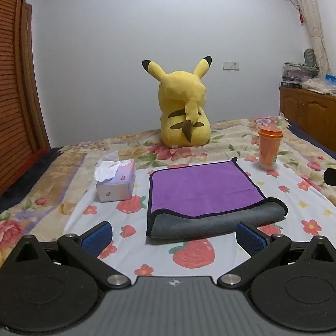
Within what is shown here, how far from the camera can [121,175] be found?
0.508 meters

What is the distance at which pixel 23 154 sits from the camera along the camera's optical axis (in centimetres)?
73.2

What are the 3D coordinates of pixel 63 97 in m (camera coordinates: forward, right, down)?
(1.615, -1.033, -0.705)

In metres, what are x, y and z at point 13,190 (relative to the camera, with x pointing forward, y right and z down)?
(0.539, -0.581, 0.073)

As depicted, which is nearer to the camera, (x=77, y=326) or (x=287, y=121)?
(x=77, y=326)

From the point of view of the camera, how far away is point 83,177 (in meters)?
0.685

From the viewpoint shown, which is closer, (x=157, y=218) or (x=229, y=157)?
(x=157, y=218)

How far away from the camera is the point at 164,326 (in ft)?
0.122

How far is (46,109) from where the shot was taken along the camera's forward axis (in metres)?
1.635

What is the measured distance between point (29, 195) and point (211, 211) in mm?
592

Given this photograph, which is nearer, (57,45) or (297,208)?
(297,208)

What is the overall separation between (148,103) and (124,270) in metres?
1.643

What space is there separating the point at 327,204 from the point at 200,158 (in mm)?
491

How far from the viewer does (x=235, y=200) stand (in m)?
0.441

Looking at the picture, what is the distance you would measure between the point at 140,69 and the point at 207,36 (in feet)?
2.382

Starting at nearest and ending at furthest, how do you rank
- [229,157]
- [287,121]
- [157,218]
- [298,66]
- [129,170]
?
[157,218] < [129,170] < [229,157] < [287,121] < [298,66]

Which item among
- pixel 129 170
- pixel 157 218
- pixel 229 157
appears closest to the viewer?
pixel 157 218

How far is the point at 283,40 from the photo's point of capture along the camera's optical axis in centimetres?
146.0

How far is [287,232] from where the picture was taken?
32.2 cm

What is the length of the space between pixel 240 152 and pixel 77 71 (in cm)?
164.1

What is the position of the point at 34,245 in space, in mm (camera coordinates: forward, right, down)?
(72, -66, 37)

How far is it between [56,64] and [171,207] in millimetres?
1877

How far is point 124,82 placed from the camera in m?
1.630
